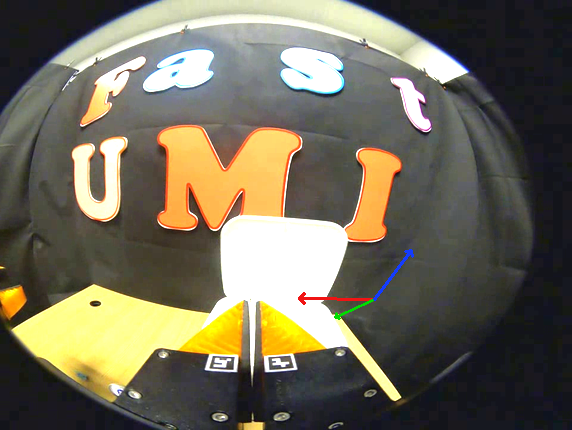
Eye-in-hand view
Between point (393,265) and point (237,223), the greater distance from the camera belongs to point (393,265).
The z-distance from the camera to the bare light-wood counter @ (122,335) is 28 centimeters.
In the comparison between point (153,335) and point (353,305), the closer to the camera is point (153,335).
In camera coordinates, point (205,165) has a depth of 42 centimeters.
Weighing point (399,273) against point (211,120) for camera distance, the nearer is point (211,120).
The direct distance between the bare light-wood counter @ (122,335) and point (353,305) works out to 76 centimeters.
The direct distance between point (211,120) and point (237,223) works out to 33 centimeters.
